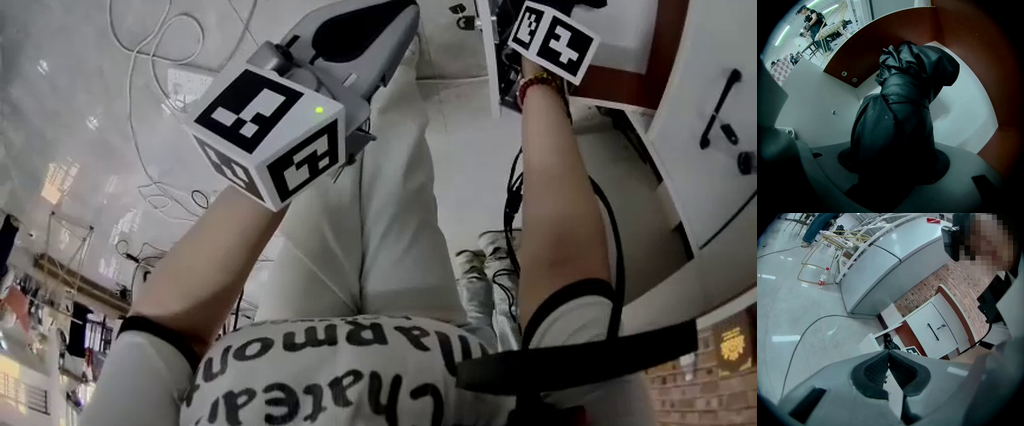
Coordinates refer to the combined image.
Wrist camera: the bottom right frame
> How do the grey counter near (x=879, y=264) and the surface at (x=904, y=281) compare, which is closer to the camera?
Closer: the grey counter near (x=879, y=264)
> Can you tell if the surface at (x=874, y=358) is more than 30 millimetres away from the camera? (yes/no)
Yes
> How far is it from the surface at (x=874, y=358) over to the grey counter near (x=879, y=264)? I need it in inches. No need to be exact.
Approximately 23 inches.
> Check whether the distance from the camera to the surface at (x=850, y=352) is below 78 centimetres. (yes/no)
Yes
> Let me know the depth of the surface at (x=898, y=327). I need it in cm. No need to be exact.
Close to 47 centimetres.
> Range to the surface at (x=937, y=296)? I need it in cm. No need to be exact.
The surface at (x=937, y=296) sits about 32 centimetres away.
